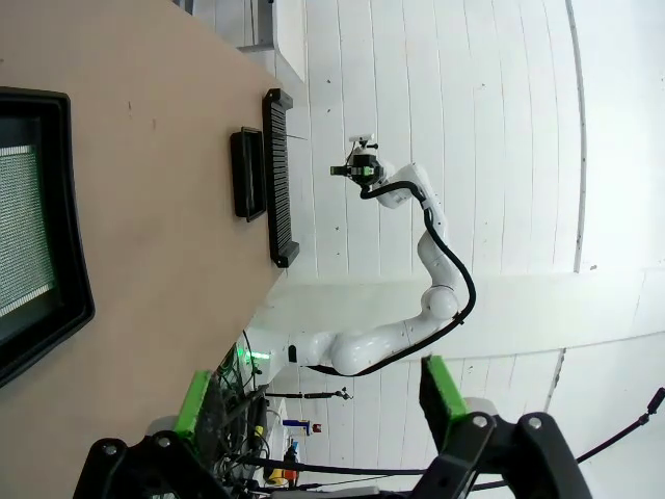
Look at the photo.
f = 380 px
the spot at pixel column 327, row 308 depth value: 2.26 metres
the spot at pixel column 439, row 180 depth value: 2.02 metres
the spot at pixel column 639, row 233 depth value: 1.95 metres
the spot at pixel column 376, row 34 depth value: 1.89 metres
